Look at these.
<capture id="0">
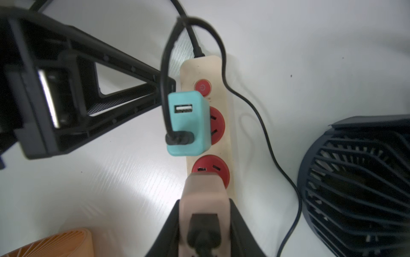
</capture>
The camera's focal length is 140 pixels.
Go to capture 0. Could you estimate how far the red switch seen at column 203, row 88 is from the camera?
14.2 cm.

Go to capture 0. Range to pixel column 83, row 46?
8.7 cm.

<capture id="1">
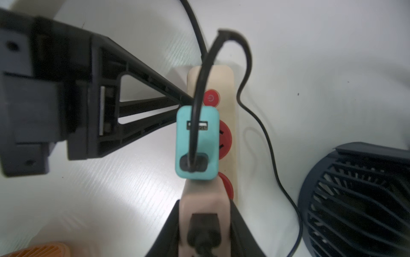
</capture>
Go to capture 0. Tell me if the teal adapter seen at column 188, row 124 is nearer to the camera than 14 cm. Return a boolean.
True

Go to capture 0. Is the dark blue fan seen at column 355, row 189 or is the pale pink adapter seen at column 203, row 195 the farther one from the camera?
The dark blue fan.

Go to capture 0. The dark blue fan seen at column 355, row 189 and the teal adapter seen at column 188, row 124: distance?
13.4 cm.

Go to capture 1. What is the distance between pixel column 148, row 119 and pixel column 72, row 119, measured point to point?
4.7 cm.

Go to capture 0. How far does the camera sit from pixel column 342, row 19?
16.2 cm.

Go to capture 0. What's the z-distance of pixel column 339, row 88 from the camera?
15.7 cm.

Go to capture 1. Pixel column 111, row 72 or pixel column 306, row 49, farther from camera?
Pixel column 306, row 49.

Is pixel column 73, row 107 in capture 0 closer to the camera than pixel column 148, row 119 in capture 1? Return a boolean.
True

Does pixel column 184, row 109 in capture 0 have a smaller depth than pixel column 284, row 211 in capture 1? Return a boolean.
True

